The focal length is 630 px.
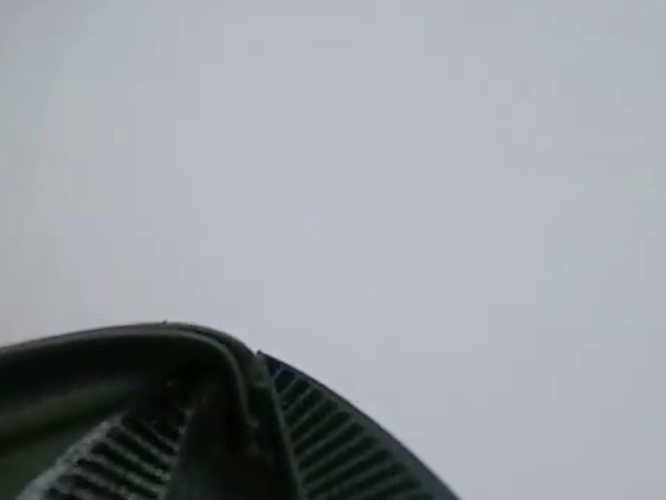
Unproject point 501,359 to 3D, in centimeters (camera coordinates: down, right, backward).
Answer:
(8.1, 12.5, -48.4)

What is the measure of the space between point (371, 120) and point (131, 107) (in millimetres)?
227

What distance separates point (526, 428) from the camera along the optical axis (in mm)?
474

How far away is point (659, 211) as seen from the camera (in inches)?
18.87

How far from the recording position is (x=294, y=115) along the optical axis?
1.786ft

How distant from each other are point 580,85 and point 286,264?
0.268m

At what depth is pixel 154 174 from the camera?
0.564 metres

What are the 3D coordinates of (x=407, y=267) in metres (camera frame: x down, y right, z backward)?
(0.014, 0.059, -0.506)

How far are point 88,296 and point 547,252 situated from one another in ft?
1.286

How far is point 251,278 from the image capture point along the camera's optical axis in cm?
53.0

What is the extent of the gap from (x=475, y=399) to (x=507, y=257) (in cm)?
11.0

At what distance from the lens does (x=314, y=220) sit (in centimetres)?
52.7

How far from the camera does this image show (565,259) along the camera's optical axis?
0.486m

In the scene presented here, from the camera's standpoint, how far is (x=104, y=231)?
0.566m

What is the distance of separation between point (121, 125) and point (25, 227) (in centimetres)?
13.5

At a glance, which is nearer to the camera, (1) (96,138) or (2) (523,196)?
(2) (523,196)

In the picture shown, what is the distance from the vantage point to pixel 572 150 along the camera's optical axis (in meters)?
0.497

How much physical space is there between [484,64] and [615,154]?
121mm

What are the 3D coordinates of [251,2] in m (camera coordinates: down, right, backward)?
(-0.225, -0.074, -0.568)

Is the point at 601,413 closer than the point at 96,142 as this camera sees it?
Yes
